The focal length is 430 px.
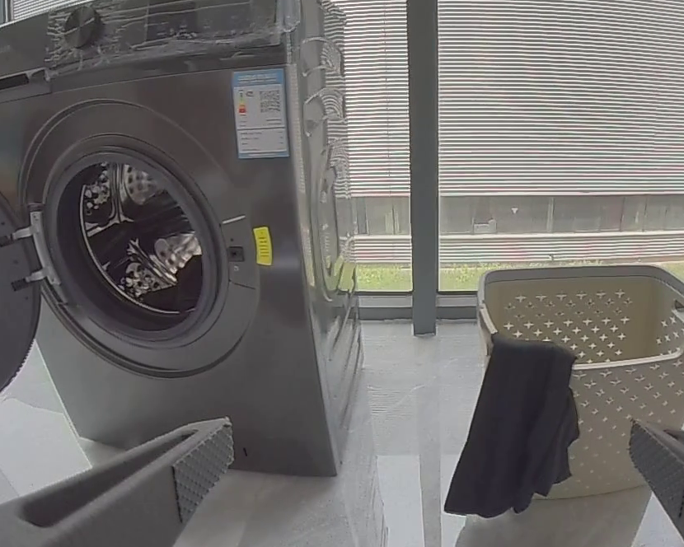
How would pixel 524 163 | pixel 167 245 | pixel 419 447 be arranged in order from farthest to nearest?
pixel 524 163
pixel 419 447
pixel 167 245

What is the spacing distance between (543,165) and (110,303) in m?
1.08

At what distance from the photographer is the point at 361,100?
1.07 metres

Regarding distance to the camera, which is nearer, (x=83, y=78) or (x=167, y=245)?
(x=83, y=78)

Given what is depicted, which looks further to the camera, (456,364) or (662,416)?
(456,364)

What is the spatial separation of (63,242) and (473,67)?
988 millimetres

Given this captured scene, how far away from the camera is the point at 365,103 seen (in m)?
1.08

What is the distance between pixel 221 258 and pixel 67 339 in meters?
0.40

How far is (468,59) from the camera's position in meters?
0.97

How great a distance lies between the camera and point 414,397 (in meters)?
0.98

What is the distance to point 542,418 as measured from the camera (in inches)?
20.51

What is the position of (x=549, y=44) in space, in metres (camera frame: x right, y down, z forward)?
(0.523, -0.588, 0.914)

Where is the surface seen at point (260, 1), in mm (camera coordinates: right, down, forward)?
(-107, -315, 446)

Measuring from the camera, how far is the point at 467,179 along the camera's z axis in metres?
1.12

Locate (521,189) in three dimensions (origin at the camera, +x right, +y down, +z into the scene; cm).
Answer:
(49.6, -23.0, 110.4)

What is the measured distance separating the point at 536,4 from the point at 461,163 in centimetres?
47.4

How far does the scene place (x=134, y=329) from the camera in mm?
723

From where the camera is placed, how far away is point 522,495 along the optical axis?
1.819 feet

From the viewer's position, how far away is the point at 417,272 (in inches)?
44.88

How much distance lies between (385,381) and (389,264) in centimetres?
36.4

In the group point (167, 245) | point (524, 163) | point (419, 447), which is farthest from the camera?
point (524, 163)

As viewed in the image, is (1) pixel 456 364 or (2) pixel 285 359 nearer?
(2) pixel 285 359

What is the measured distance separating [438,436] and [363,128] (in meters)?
0.78
